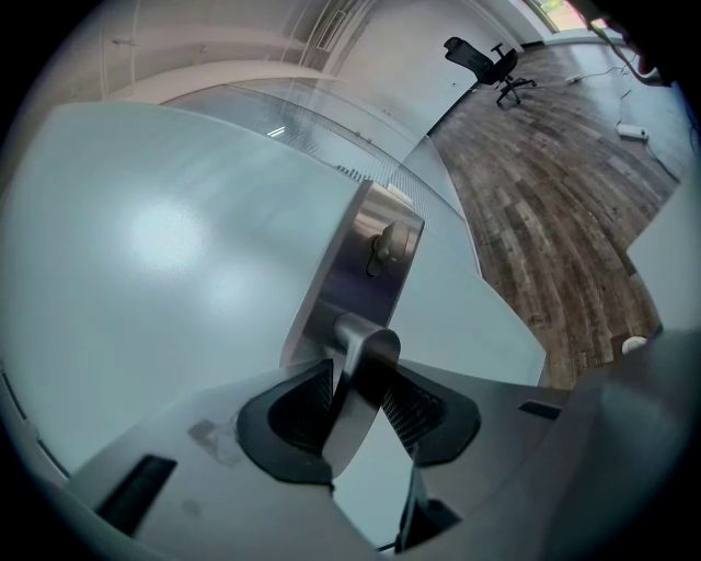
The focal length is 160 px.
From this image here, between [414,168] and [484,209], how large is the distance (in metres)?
0.70

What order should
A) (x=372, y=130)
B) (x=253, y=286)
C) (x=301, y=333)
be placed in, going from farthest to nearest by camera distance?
1. (x=372, y=130)
2. (x=253, y=286)
3. (x=301, y=333)

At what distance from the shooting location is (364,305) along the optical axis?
0.384 ft

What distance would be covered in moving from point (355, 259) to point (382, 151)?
134.0 cm

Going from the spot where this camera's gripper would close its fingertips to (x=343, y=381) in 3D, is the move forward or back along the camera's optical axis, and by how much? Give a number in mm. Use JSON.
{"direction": "back", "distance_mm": 33}

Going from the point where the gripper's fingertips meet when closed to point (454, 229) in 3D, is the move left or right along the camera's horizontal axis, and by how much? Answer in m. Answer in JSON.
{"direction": "right", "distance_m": 0.726}

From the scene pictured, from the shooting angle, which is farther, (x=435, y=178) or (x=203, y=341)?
(x=435, y=178)

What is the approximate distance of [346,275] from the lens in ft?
0.38

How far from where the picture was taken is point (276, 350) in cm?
31.7

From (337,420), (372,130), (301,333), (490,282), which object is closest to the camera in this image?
(337,420)

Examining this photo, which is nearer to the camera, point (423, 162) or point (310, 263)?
point (310, 263)

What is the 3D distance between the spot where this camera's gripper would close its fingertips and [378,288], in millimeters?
49

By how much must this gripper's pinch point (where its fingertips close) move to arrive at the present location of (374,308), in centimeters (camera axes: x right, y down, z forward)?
(0.7, -3.2, 0.9)

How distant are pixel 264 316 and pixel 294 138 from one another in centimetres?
88.4

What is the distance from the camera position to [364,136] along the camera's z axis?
3.286 ft

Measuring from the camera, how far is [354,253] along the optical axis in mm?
116

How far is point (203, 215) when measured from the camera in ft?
1.08

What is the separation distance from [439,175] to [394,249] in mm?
2024

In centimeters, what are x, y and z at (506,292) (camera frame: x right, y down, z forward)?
(91.7, 7.5, 77.9)

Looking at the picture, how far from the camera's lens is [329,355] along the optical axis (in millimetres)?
109

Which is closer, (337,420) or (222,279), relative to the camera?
(337,420)

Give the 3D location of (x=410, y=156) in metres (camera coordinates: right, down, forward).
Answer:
(0.540, -1.169, 1.308)

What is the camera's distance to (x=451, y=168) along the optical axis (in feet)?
5.96

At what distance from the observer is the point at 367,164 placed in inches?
33.34

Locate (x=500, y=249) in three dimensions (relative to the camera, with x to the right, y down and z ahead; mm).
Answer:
(1010, -208, 910)

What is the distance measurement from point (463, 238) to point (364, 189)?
131.9cm
